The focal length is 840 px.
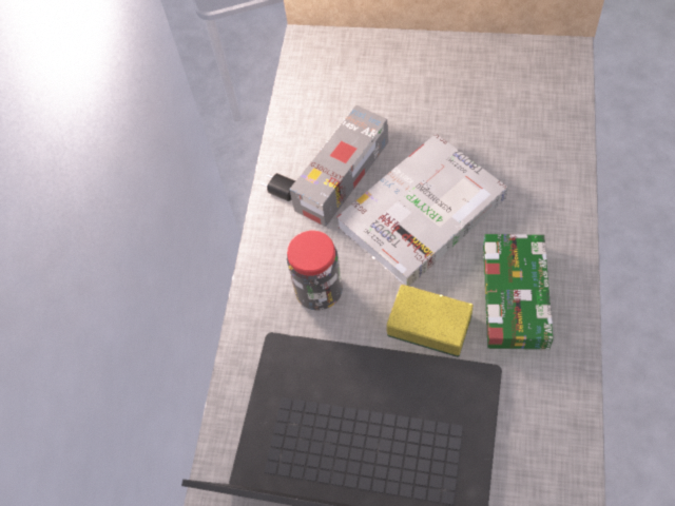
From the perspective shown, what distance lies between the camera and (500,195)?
4.439ft

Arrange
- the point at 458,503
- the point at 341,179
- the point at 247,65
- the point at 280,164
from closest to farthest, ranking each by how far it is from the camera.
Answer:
the point at 458,503 → the point at 341,179 → the point at 280,164 → the point at 247,65

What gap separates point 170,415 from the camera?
6.140 feet

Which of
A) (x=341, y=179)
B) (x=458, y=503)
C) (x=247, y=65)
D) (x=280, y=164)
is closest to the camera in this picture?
(x=458, y=503)

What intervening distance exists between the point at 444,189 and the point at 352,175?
15.1 cm

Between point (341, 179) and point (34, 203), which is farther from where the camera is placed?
point (341, 179)

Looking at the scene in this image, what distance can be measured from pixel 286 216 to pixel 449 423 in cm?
43.9

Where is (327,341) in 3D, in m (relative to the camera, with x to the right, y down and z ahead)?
(-0.015, 0.132, 1.266)

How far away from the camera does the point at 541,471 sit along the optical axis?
1.158m

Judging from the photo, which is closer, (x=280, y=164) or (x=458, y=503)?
(x=458, y=503)

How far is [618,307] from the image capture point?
2.240 meters

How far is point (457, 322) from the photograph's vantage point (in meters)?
1.236

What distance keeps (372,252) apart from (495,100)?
38.0 centimetres

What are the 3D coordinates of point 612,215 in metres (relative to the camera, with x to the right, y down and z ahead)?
(0.777, -0.106, 2.382)

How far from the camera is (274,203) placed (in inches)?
55.58

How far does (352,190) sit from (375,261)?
0.143m

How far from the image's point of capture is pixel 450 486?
114.4 cm

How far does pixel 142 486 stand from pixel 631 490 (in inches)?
44.64

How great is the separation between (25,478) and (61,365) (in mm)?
178

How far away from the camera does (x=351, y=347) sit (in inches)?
49.54

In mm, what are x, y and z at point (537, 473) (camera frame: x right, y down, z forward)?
(274, 303, 1157)

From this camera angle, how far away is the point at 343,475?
116.2 centimetres

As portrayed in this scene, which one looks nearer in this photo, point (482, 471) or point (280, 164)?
point (482, 471)
